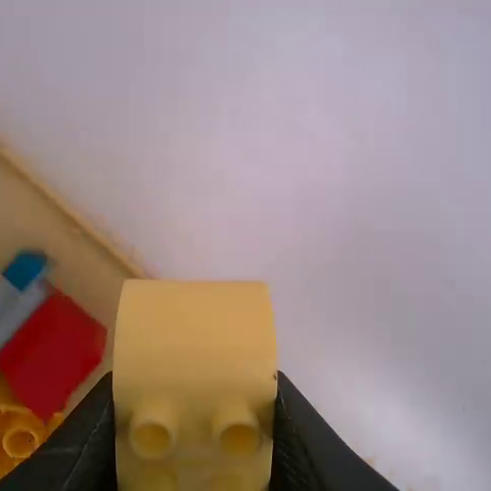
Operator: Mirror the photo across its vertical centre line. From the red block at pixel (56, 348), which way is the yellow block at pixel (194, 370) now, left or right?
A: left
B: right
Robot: A
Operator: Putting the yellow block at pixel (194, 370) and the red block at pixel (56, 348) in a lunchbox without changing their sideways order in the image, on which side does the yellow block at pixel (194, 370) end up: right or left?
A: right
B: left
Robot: A
